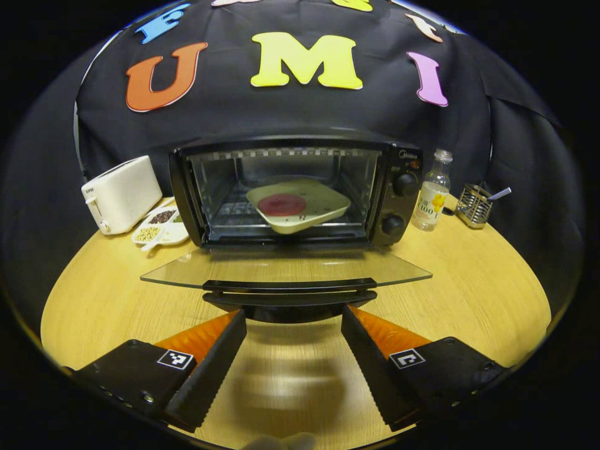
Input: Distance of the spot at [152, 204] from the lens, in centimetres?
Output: 44.3
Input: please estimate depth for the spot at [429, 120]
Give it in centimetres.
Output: 51.1
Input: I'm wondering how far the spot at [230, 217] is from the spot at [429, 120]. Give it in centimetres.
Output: 74.0
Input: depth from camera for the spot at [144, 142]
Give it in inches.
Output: 17.7
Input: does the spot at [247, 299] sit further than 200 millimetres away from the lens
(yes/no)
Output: no
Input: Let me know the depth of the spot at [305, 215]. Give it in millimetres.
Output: 291
